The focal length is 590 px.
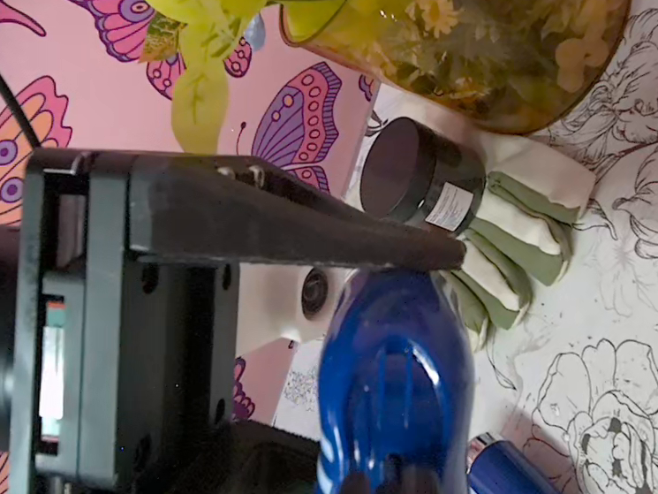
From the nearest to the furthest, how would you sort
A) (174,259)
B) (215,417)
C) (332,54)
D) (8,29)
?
(174,259) → (215,417) → (332,54) → (8,29)

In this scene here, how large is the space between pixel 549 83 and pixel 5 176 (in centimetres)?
48.9

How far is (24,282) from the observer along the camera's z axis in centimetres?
14.4

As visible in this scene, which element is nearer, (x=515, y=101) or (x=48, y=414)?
(x=48, y=414)

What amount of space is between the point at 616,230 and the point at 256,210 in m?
0.24

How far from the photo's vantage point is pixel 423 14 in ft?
1.00

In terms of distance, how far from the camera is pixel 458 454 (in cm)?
10.9

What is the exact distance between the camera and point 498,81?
0.34m

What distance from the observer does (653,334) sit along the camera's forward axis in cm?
27.9

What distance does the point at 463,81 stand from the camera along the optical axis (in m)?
0.35

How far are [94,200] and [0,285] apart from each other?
4.1cm

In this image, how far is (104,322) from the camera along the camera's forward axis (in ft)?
0.46

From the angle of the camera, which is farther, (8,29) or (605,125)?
(8,29)

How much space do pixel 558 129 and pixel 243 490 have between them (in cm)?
28.4

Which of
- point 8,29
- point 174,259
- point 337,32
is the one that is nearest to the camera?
point 174,259

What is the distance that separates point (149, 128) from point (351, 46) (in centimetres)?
35.1

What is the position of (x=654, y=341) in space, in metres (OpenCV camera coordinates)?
(0.156, 0.041, 0.277)

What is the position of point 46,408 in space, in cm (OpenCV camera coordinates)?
(-6.3, 3.3, 14.8)

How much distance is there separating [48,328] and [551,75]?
301 mm

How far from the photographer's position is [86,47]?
581 millimetres

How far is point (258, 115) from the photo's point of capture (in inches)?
25.60

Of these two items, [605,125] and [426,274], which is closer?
[426,274]

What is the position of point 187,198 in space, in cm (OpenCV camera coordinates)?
(-3.1, -1.1, 13.5)
